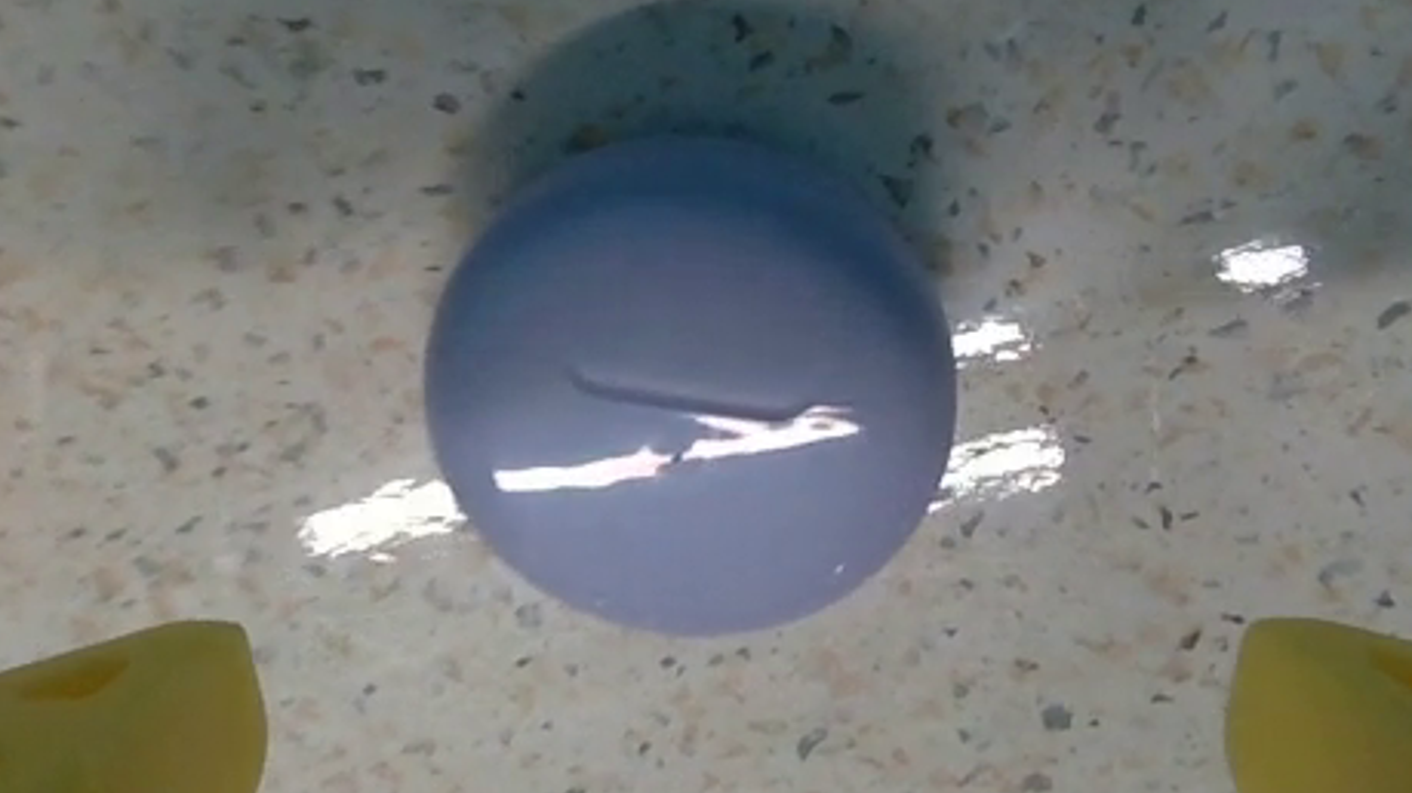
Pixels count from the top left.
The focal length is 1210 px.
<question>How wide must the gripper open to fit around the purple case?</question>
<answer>About 1.9 inches</answer>
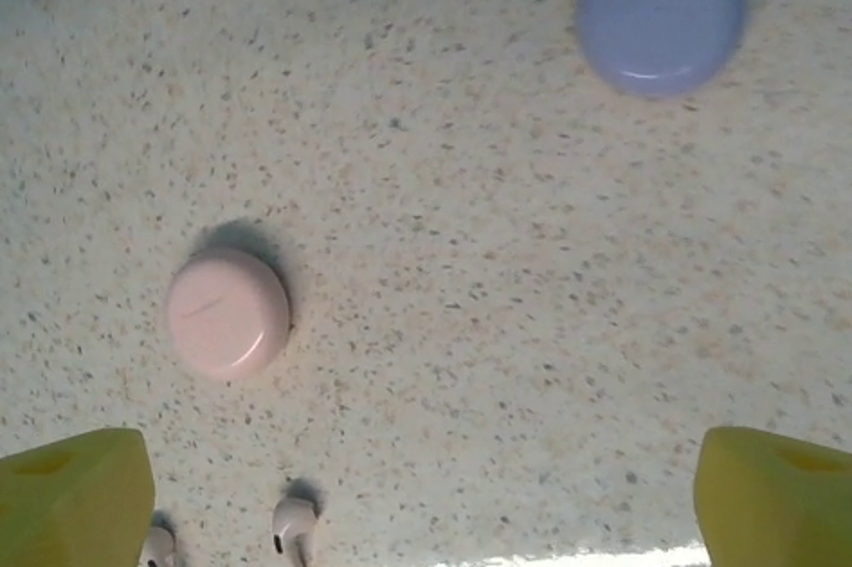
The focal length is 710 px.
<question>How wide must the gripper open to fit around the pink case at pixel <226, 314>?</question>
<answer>About 1.9 inches</answer>
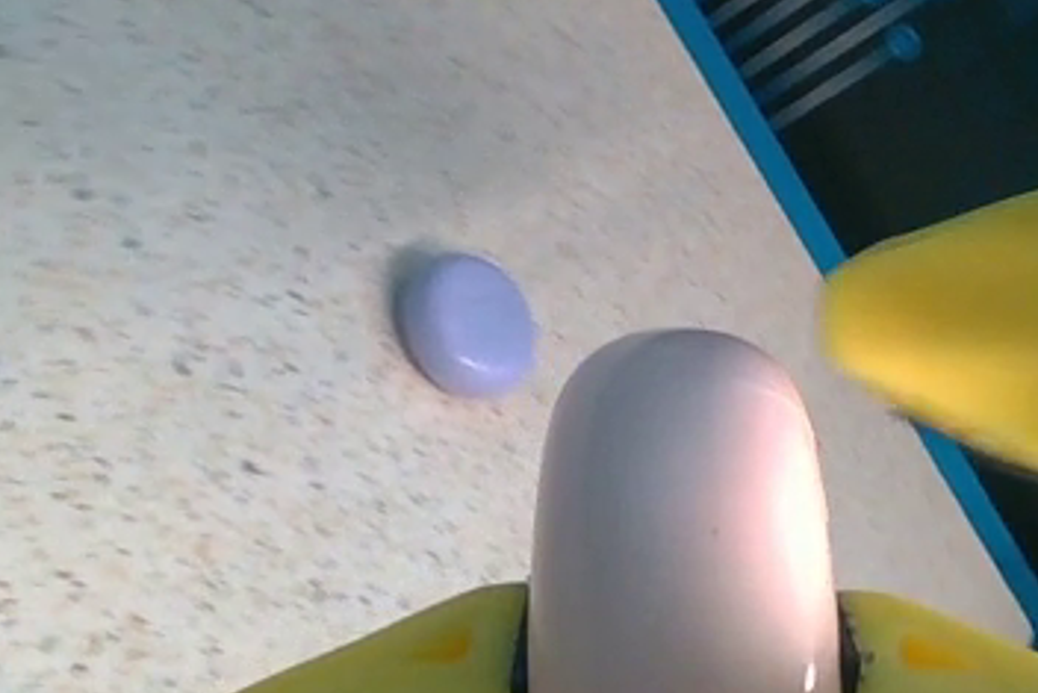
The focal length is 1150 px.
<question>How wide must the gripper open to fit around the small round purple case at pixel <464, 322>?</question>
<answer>About 1.8 inches</answer>
